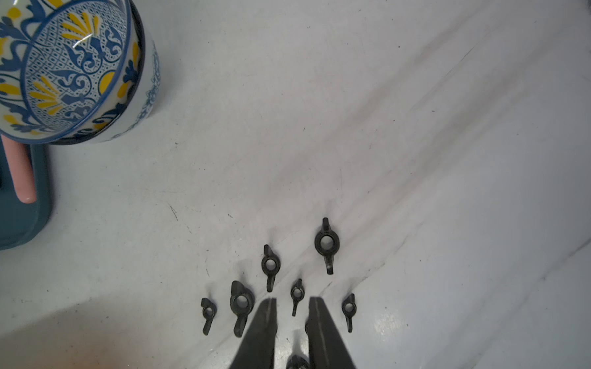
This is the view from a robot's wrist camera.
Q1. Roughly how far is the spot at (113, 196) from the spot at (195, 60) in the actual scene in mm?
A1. 139

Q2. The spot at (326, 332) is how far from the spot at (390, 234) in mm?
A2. 129

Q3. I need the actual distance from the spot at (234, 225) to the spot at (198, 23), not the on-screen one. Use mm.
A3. 177

